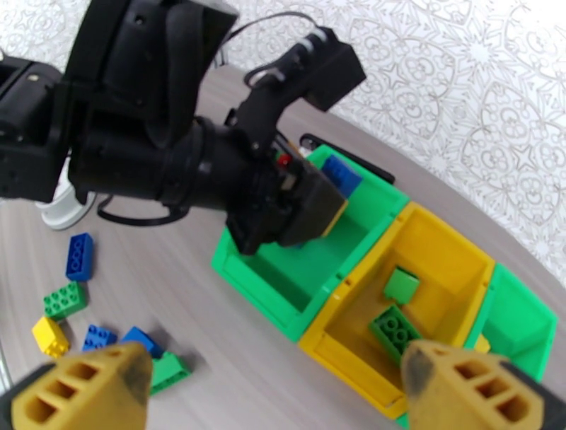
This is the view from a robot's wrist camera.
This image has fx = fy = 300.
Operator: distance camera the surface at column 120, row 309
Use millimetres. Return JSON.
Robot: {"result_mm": 297}
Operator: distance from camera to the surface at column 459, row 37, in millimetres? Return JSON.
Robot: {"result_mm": 280}
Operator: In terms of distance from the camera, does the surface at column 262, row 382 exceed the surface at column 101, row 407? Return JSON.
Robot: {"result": true}
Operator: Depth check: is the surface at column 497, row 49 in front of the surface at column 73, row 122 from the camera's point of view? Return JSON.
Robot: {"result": false}
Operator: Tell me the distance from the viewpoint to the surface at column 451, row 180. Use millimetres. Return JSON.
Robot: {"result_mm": 434}
